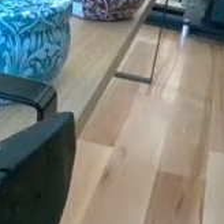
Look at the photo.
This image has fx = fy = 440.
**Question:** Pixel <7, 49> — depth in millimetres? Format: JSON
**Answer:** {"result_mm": 173}

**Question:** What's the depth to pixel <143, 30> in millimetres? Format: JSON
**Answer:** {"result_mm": 732}

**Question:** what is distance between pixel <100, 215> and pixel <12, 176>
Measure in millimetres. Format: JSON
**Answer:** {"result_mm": 283}

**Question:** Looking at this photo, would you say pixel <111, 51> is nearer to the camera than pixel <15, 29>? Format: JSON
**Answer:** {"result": false}

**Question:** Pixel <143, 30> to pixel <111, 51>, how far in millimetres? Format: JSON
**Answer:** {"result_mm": 494}

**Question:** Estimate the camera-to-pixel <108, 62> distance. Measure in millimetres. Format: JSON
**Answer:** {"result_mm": 240}

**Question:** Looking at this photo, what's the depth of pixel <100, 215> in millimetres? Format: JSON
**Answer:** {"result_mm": 354}

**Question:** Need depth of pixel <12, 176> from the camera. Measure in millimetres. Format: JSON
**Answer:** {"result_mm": 79}

